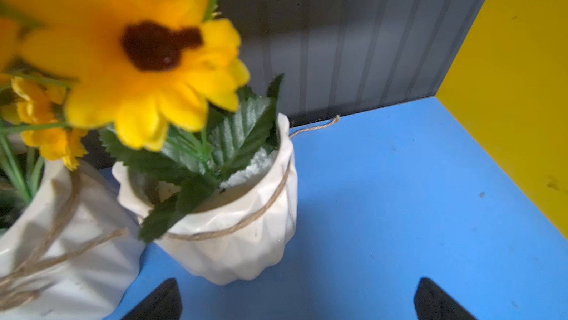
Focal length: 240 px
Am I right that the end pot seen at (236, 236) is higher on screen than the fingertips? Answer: Yes.
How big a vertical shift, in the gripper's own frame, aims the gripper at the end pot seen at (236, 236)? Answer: Up by 1.0 centimeters.
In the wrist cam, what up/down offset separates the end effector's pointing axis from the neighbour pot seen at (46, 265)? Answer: Up by 0.6 centimeters.
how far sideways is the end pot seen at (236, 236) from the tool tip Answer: Left by 2.7 centimeters.
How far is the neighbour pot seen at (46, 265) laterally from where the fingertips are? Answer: Left by 10.1 centimeters.
